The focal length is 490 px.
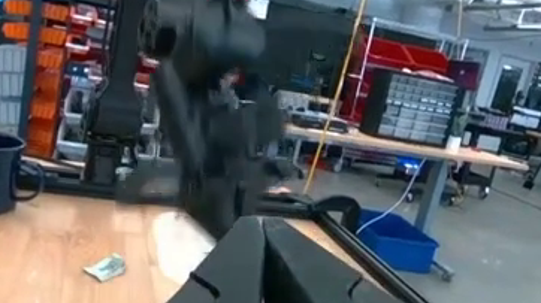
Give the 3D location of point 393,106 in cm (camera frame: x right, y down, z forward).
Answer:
(66.1, -24.5, 274.8)

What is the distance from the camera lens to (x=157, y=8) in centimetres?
46.1

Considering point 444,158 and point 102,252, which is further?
point 444,158

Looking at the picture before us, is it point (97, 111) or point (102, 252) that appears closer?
point (102, 252)

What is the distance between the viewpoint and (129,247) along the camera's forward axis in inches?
22.57

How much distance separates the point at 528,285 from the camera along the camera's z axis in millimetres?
3168

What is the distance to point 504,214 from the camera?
15.980 ft

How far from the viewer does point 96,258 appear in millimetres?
524

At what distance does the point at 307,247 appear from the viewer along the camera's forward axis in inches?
3.50

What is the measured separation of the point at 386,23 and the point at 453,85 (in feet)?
8.97

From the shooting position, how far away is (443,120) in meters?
2.87

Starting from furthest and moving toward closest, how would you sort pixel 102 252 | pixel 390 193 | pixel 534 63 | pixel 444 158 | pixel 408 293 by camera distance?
pixel 534 63 > pixel 390 193 > pixel 444 158 > pixel 408 293 > pixel 102 252

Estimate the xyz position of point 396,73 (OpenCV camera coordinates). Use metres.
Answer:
(0.668, -0.419, 2.707)

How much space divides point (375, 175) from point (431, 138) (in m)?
2.10

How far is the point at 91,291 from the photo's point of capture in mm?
459

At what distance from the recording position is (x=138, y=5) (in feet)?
2.14

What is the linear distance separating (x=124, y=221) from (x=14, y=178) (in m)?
0.15

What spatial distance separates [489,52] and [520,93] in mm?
558

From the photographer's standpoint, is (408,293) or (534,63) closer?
(408,293)

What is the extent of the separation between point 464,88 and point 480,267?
122.0cm

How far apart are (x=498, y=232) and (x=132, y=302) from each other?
430.1cm

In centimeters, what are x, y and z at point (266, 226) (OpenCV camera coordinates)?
(-0.1, 1.5, 10.1)

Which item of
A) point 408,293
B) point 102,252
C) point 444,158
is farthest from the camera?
point 444,158
